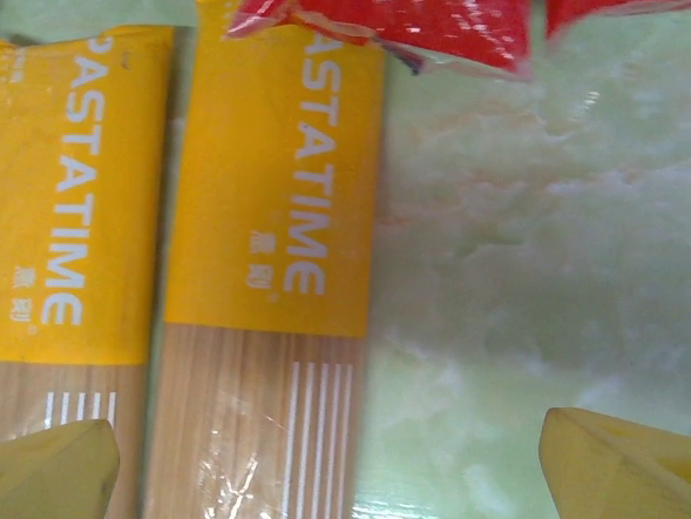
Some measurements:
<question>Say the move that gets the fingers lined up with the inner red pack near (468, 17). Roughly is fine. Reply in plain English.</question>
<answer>Needs 40 mm to the right and 80 mm up to point at the inner red pack near (468, 17).</answer>
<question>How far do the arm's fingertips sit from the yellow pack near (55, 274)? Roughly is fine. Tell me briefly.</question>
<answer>Estimated at 142 mm.</answer>
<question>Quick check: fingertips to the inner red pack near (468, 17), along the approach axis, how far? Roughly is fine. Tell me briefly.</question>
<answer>72 mm or so.</answer>
